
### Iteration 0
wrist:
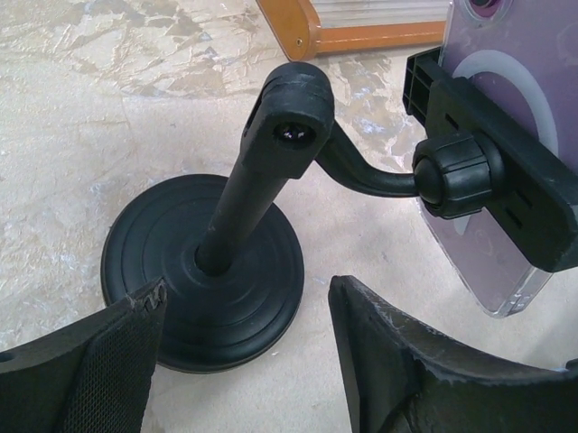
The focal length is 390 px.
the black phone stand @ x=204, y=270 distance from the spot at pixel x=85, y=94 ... 14 cm

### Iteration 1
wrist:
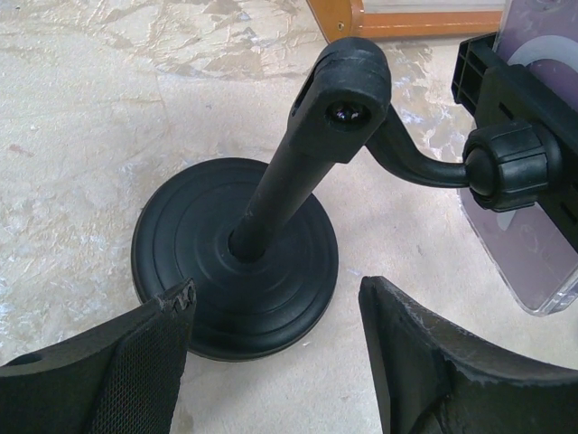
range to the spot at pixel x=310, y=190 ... 13 cm
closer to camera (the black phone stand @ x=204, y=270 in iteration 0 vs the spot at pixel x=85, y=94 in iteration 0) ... the black phone stand @ x=204, y=270 in iteration 0
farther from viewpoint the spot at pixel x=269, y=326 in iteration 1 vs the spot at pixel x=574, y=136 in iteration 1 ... the spot at pixel x=269, y=326 in iteration 1
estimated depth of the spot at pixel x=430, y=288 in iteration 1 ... 25 cm
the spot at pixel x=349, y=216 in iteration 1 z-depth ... 25 cm
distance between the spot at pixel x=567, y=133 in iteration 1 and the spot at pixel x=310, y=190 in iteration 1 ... 7 cm
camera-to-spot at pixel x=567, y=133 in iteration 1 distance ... 10 cm
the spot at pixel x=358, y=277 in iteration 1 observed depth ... 24 cm
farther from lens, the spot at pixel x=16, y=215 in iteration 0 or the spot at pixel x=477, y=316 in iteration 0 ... the spot at pixel x=477, y=316 in iteration 0
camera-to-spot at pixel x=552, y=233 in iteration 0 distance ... 10 cm
